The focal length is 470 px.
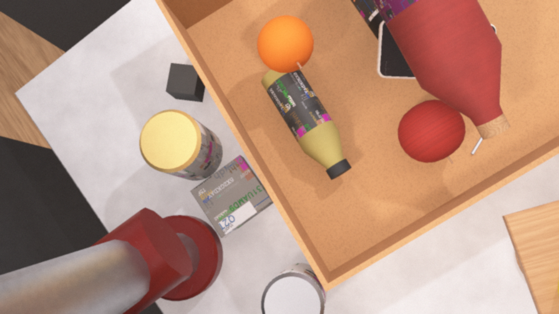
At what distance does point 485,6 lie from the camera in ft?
2.03

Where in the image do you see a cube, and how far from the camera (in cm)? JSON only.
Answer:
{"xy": [184, 83], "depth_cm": 61.7}

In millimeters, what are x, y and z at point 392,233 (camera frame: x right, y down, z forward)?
(142, 97, 594)

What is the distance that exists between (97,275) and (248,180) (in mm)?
289

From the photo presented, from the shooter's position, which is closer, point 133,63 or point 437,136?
point 437,136

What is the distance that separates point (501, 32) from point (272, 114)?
0.32 meters

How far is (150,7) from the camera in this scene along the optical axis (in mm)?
682

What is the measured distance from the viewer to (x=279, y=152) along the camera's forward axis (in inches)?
24.65

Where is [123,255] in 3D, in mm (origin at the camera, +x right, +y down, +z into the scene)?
(-129, 82, 391)

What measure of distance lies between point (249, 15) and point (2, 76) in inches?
41.72

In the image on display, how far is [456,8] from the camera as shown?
1.473 ft

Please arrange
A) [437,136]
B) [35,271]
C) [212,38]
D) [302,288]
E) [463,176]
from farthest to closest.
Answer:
[212,38] → [463,176] → [437,136] → [302,288] → [35,271]

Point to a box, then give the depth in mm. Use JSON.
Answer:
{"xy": [232, 196], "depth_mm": 603}

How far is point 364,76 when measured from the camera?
2.056 feet

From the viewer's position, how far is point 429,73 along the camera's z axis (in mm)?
472

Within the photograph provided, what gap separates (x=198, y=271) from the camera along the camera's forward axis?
0.58 metres

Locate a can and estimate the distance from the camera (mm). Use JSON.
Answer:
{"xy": [179, 146], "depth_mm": 532}

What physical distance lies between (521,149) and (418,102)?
138 millimetres

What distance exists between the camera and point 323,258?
1.970 ft

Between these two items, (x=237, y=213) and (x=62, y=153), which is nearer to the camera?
(x=237, y=213)

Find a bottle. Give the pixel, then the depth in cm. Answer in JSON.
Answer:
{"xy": [307, 119], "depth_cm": 57.5}
